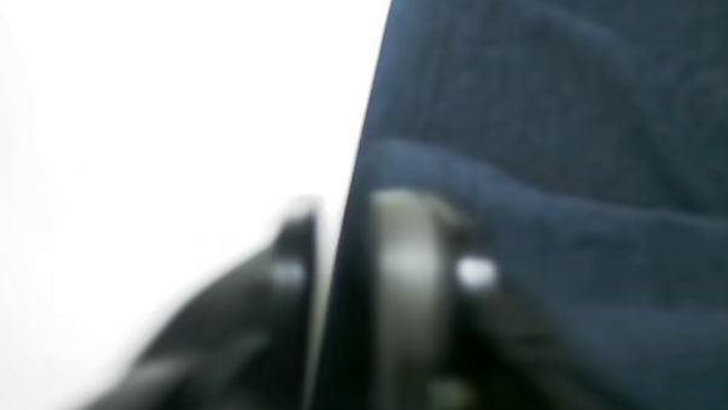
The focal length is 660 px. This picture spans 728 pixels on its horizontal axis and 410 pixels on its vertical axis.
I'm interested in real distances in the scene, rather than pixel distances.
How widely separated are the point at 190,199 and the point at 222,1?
59 millimetres

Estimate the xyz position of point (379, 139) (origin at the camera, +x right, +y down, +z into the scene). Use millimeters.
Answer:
(5, -18, 197)

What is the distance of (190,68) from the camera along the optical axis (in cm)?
20.2

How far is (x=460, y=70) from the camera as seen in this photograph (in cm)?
20.2

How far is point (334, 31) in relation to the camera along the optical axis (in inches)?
8.13

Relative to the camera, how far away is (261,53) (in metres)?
0.20

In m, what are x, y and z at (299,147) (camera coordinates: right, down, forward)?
(-0.019, -0.017, 0.201)

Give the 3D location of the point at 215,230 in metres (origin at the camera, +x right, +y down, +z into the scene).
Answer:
(-0.044, 0.008, 0.196)

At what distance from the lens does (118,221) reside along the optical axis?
0.636 feet

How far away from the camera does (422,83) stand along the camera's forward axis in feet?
0.66

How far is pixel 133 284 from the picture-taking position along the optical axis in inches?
7.54

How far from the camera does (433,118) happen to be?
7.84 inches

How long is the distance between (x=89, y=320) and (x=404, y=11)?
0.13 metres

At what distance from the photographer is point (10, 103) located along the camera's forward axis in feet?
0.64
